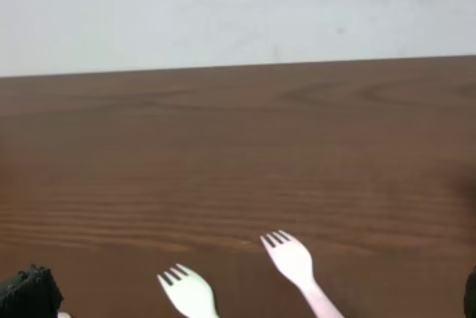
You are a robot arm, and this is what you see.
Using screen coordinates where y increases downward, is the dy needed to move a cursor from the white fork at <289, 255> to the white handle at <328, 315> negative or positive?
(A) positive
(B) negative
A

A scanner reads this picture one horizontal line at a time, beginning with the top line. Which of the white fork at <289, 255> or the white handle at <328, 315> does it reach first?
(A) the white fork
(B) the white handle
A

